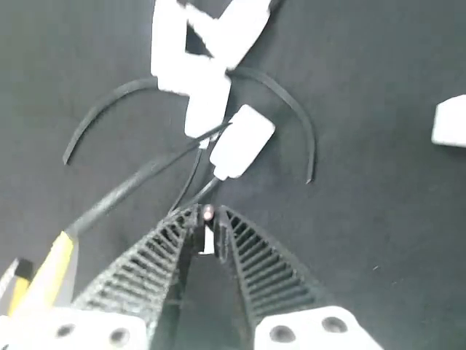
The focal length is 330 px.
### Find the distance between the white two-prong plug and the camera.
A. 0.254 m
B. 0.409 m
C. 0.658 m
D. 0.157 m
A.

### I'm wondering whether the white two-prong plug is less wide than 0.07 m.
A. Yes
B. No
A.

